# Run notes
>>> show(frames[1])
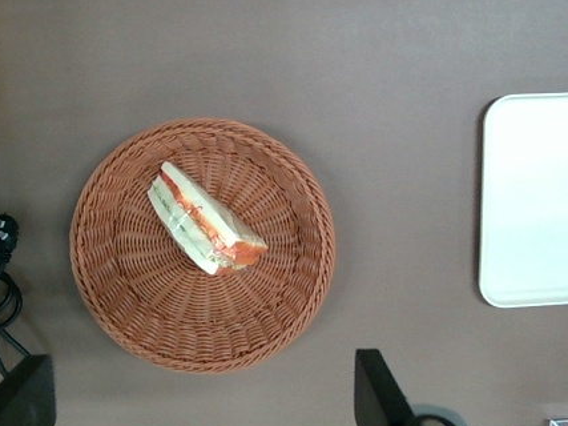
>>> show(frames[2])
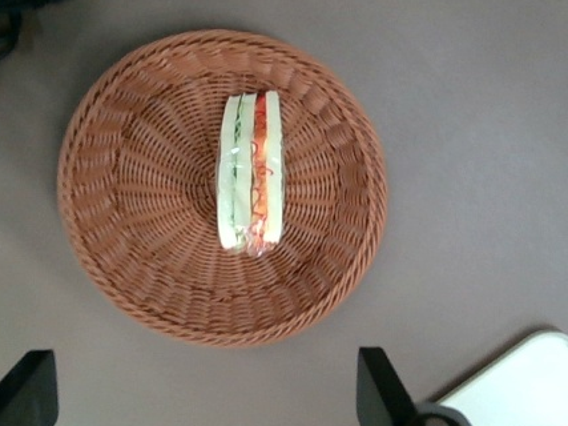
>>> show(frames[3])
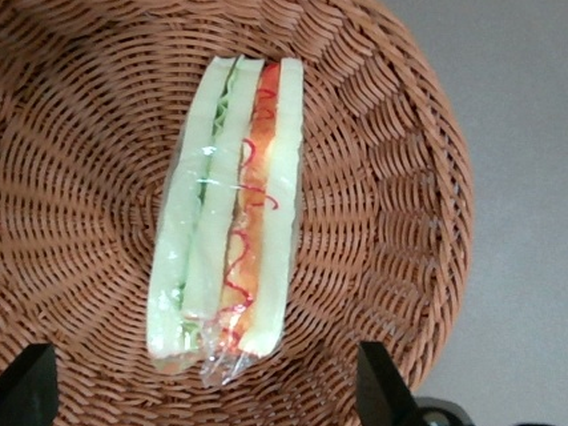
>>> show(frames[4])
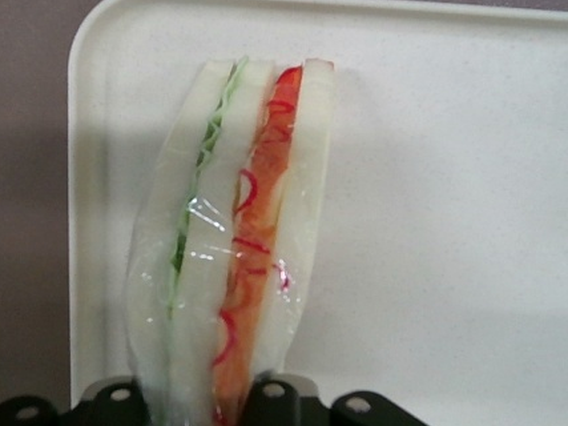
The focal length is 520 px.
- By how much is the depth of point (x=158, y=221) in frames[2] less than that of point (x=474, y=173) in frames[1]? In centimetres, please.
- 12.4 cm
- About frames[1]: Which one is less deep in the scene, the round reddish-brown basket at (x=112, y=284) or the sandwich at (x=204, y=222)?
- The sandwich
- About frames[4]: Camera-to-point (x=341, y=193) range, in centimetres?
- 21.0 cm
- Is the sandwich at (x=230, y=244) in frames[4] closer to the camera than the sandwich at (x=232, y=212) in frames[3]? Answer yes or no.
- Yes
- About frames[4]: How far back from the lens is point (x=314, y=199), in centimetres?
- 14.9 cm
